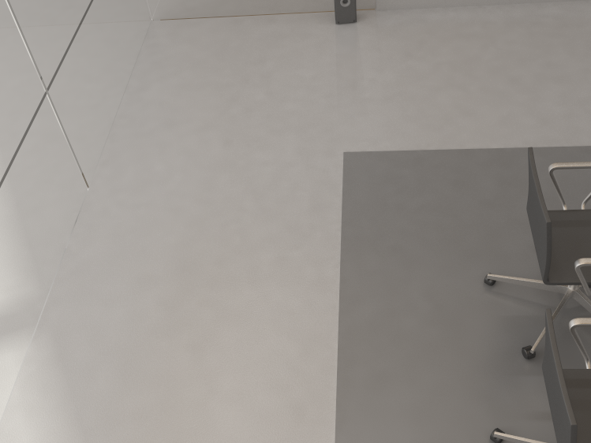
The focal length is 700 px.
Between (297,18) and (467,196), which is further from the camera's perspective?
(297,18)

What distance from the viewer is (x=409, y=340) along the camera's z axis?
3.24m

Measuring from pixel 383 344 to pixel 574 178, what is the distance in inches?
59.4

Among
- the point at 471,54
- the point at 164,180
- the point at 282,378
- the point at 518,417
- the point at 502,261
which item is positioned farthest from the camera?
the point at 471,54

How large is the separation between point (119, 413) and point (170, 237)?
105cm

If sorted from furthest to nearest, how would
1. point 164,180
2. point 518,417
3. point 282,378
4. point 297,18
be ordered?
point 297,18 → point 164,180 → point 282,378 → point 518,417

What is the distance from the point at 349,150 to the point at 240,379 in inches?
63.9

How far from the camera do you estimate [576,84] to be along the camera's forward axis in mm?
4410

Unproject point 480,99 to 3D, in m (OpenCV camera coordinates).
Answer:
(1.15, -0.76, 4.40)

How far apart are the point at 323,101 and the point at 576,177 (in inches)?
63.4

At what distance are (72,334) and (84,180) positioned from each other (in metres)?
1.04

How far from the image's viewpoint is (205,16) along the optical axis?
5353 millimetres

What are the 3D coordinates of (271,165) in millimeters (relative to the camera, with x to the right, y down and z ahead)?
(-141, -335, 4156)

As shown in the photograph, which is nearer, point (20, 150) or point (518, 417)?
point (518, 417)

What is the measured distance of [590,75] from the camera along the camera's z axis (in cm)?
446

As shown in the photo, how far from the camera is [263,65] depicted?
4.87 meters

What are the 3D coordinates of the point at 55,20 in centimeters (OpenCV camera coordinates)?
(-129, -108, 376)

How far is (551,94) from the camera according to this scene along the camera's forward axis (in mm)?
4361

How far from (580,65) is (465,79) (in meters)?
0.74

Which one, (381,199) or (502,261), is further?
(381,199)

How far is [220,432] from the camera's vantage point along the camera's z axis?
3018mm

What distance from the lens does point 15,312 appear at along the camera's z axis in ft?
10.8

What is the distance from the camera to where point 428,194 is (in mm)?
3870
